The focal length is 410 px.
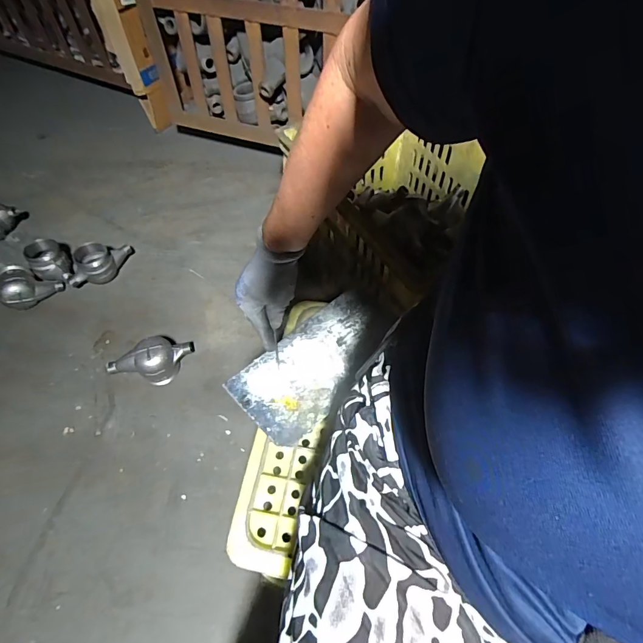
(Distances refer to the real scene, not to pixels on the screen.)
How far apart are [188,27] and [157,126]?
0.432 metres

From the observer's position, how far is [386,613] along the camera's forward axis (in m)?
0.261

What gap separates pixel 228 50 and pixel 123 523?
110.4 centimetres

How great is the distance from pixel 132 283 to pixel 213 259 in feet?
0.670

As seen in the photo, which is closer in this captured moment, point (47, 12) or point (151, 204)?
point (151, 204)

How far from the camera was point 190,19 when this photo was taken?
949mm

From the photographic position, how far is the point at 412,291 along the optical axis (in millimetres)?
635

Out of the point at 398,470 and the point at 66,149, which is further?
the point at 66,149

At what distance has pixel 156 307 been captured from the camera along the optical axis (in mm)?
971

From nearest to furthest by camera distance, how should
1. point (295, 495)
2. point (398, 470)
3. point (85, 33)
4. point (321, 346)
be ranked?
point (398, 470) → point (295, 495) → point (321, 346) → point (85, 33)

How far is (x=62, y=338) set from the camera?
900 mm

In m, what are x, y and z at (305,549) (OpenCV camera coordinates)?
(-0.012, 0.175, 0.313)

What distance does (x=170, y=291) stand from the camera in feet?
3.291

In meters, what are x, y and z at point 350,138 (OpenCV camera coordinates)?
(0.025, -0.154, 0.345)

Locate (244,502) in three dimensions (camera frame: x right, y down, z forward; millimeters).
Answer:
(-82, 194, 438)

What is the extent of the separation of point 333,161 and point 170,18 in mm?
926

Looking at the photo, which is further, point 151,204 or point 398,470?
point 151,204

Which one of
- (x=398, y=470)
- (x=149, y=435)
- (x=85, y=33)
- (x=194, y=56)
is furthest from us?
(x=85, y=33)

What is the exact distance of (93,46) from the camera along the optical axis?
1.290m

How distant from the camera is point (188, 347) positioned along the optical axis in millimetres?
849

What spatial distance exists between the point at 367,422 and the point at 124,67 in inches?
49.57

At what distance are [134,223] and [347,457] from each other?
100.5 centimetres

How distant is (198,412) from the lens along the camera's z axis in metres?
0.821
